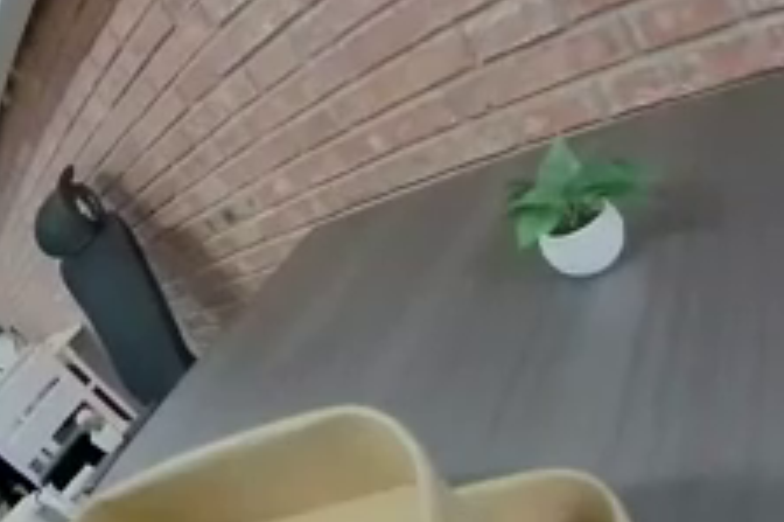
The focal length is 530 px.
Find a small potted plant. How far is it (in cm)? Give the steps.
Position in the image: (565, 211)
Endpoints: (511, 186), (620, 226)
Size in pixels = √((620 - 511)² + (226 - 186)²) = 116 px
Actual size ≈ 8.1 cm
Distance from the camera = focal length · actual size / size in pixels = 530 · 8.1 / 116 = 37.0 cm
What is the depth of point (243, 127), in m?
0.855
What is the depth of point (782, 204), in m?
0.328
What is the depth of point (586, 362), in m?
0.324
